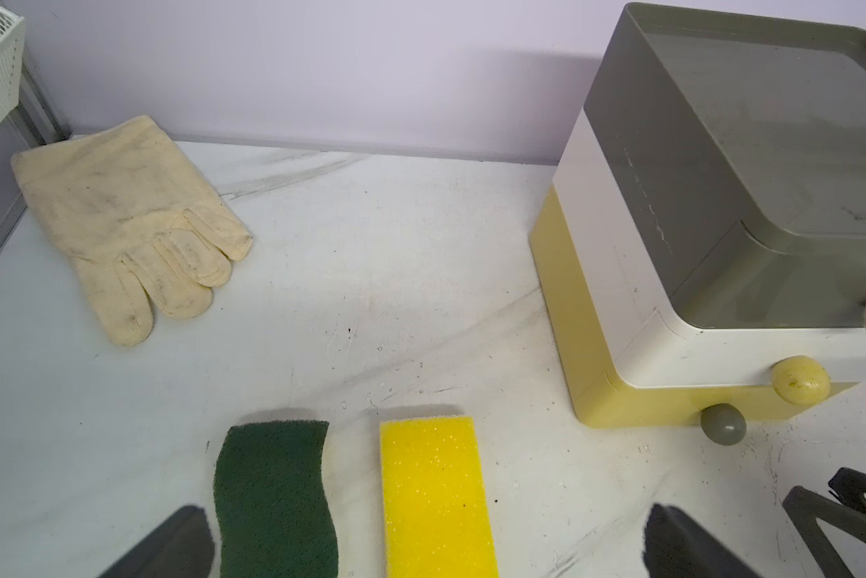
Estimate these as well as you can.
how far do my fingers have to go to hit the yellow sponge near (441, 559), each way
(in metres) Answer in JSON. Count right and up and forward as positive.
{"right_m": 0.005, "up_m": -0.183, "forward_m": 0.111}

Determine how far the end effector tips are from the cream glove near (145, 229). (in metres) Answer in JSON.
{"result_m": 0.412}

